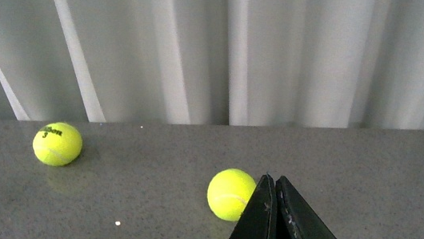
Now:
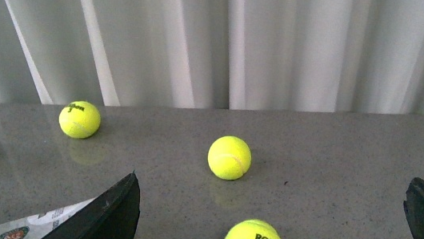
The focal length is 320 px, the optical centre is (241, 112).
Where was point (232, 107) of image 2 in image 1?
[232, 123]
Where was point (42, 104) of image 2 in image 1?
[16, 120]
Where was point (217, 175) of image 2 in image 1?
[218, 216]
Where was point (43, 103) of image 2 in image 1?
[18, 118]
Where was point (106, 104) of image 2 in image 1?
[91, 120]
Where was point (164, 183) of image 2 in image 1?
[156, 225]
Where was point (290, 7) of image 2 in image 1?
[299, 12]
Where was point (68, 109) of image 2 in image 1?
[43, 134]
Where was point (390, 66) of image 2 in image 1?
[411, 77]
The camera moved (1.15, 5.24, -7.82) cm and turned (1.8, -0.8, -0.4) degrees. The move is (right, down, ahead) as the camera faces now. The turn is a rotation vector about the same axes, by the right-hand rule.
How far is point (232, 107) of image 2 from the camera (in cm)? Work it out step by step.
Match in image 1: (232, 123)
Lens distortion: small
With the camera's turn undone = (232, 123) rotated by (-1.8, 0.8, 0.4) degrees = (236, 133)
Disparity in y = 133 - 107 = 26 px
Pixels from centre = 133 - 112 = 21 px
Depth = (focal length · move down - pixels from centre · move ahead) / disparity = (320 · 5.24 - 21 · (-7.82)) / 26 = (1676.8 - (-164.22)) / 26 = 1841.02 / 26 = 70.8 cm
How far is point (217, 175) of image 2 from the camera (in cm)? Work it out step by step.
Match in image 1: (218, 216)
Lens distortion: small
With the camera's turn undone = (218, 216) rotated by (-1.8, 0.8, 0.4) degrees = (221, 227)
Disparity in y = 227 - 175 = 52 px
Pixels from centre = 227 - 112 = 115 px
Depth = (focal length · move down - pixels from centre · move ahead) / disparity = (320 · 5.24 - 115 · (-7.82)) / 52 = (1676.8 - (-899.3)) / 52 = 2576.1 / 52 = 49.5 cm
